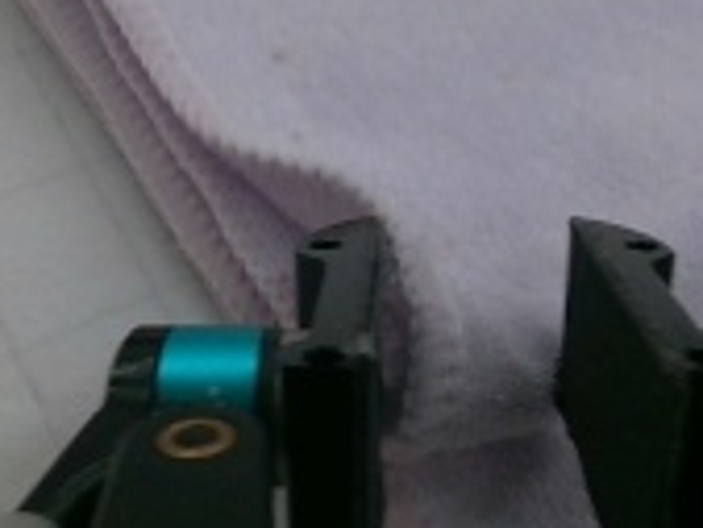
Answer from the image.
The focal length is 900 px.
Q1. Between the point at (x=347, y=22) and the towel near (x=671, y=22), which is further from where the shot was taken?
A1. The towel near (x=671, y=22) is more distant.

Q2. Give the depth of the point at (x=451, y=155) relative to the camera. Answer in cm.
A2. Approximately 11.7 cm.

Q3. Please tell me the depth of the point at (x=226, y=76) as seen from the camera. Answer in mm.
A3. It's 115 mm away.

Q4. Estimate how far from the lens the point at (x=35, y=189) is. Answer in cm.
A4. I'd say 12.8 cm.

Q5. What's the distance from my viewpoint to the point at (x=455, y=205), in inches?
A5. 4.3 in, roughly.

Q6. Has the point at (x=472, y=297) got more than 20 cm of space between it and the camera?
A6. no

